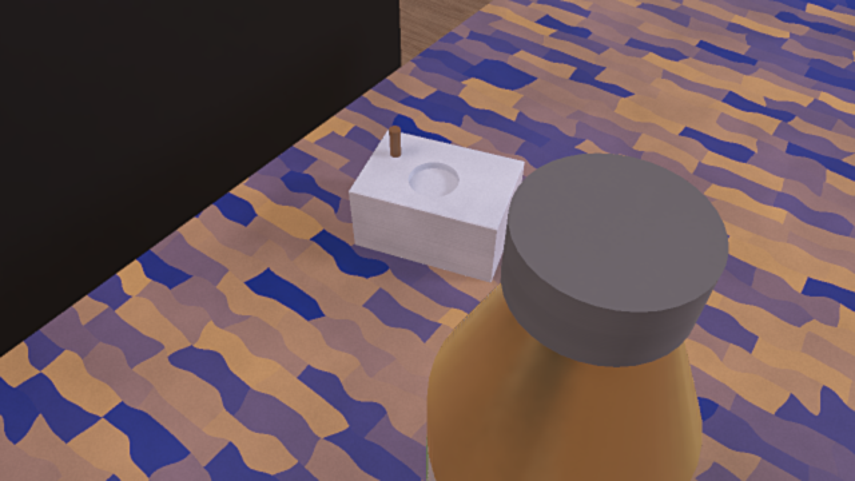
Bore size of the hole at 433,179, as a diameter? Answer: 2 cm.
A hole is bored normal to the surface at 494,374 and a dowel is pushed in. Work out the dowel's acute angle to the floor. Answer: 22 degrees.
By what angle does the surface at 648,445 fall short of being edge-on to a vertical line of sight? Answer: 22 degrees.
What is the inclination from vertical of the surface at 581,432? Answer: 22 degrees.
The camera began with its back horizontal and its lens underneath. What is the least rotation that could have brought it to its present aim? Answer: 42 degrees.
